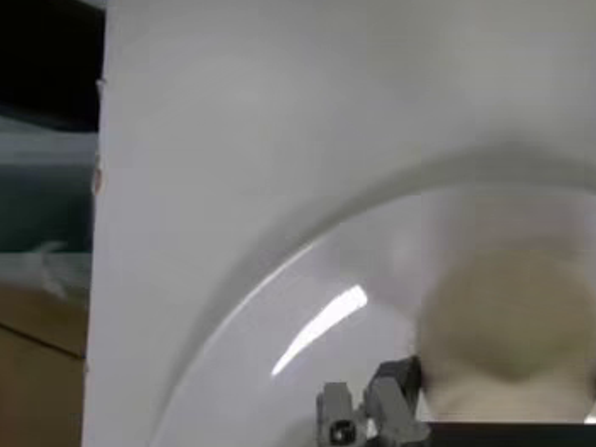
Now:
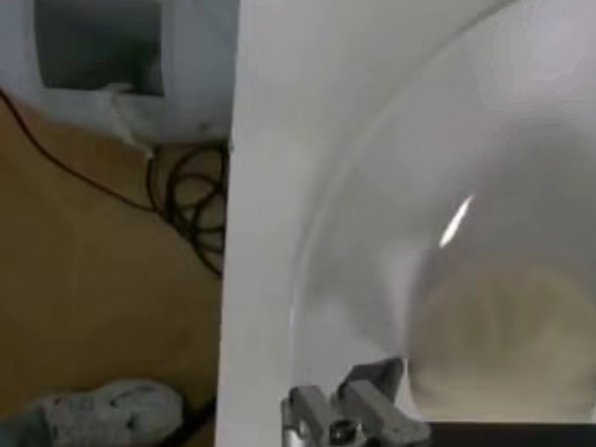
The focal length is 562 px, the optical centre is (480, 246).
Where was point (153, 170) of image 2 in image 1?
hidden
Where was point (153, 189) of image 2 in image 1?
hidden
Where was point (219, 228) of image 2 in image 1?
hidden
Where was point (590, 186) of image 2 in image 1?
hidden
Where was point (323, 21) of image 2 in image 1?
[167, 250]
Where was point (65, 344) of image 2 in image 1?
out of view
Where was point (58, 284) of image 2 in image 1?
out of view
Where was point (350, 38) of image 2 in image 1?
[191, 262]
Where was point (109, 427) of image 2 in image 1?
out of view
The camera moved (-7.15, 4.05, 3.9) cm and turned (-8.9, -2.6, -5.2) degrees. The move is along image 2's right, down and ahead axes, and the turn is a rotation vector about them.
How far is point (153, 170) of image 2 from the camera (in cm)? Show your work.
In image 1: hidden, so can't triangulate
Depth ≈ 95.4 cm
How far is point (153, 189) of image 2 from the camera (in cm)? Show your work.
In image 1: hidden, so can't triangulate
Depth ≈ 95.9 cm
